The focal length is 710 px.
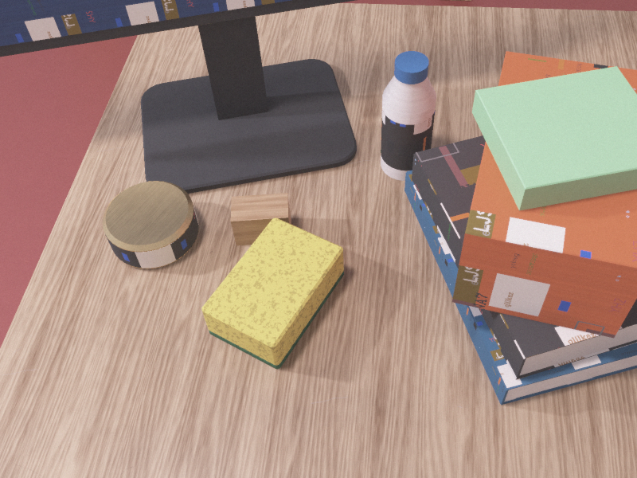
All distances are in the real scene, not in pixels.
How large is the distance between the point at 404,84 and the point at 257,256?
201 millimetres

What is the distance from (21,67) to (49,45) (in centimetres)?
158.7

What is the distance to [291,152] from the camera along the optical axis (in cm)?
72.8

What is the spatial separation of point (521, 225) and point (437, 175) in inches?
6.29

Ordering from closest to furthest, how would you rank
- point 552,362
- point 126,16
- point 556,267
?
point 556,267 < point 552,362 < point 126,16

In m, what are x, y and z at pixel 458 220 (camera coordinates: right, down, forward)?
(0.118, -0.016, 0.596)

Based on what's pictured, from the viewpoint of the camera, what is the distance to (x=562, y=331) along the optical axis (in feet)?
1.729

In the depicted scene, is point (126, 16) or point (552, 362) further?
point (126, 16)

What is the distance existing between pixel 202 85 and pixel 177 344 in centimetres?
32.6

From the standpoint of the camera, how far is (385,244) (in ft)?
2.173

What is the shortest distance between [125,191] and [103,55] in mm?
1560

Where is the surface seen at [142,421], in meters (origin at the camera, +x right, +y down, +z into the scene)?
(-0.142, 0.146, 0.567)

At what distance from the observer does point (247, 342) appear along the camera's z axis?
0.578 m

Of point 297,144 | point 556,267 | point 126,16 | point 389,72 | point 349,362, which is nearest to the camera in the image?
point 556,267

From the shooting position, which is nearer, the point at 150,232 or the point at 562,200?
the point at 562,200

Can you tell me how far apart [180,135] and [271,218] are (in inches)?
7.01

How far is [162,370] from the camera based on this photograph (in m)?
0.594

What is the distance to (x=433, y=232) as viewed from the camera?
0.635m

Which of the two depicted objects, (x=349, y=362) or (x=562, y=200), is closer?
(x=562, y=200)

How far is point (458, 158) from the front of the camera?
64.0cm

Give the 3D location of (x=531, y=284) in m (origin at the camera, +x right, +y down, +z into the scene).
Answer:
(0.151, 0.032, 0.500)

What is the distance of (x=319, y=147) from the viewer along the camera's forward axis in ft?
2.395

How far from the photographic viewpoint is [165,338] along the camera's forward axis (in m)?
0.612
